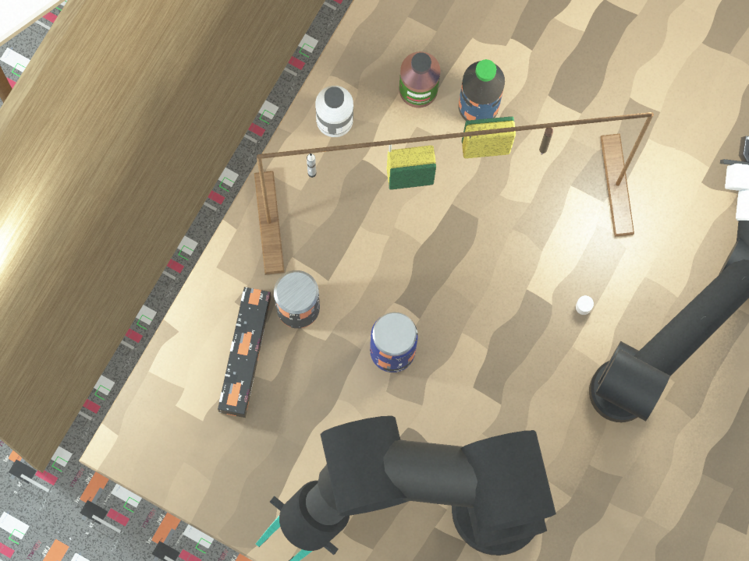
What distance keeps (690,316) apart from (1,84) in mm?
1570

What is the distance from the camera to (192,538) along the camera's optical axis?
410.7 cm

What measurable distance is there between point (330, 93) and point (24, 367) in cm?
73.6

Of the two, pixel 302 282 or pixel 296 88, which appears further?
pixel 296 88

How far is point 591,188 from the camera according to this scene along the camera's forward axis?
331.4cm

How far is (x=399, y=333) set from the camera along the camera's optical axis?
3.115 metres

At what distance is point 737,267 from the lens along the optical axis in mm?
3179

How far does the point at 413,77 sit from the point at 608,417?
1.929 ft

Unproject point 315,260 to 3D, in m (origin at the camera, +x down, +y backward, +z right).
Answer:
(-0.030, -3.285, -0.090)

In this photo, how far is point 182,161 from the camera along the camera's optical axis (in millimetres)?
3859

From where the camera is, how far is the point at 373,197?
3307 mm

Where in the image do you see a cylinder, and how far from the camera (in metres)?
[584,305], 3.248 metres

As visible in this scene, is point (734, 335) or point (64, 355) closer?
point (734, 335)

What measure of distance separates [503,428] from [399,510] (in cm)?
20.1

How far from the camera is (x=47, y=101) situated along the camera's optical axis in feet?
9.389

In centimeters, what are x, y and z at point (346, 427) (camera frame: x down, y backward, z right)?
(19.4, -283.8, -3.8)

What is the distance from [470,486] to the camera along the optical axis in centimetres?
279.9

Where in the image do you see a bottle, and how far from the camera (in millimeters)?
(334, 111), 3227 millimeters
